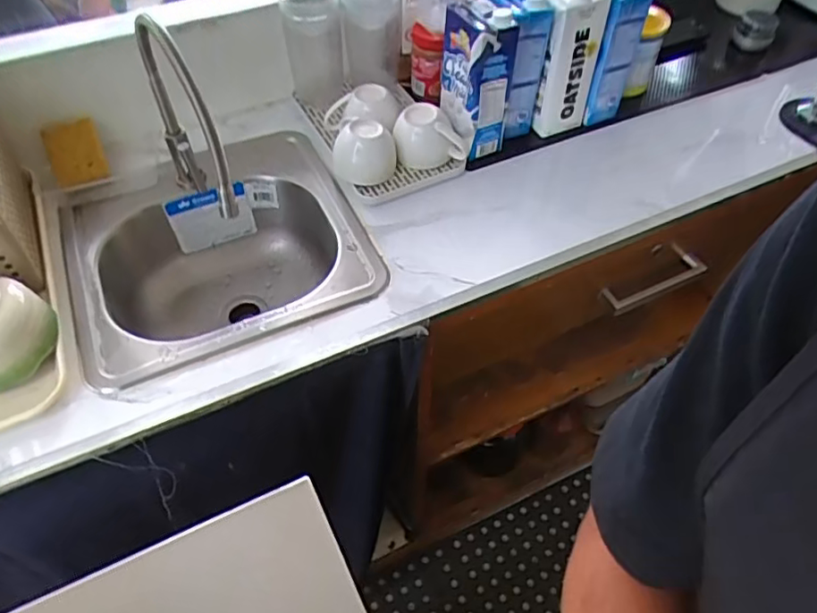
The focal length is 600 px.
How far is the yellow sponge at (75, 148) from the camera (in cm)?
84.7
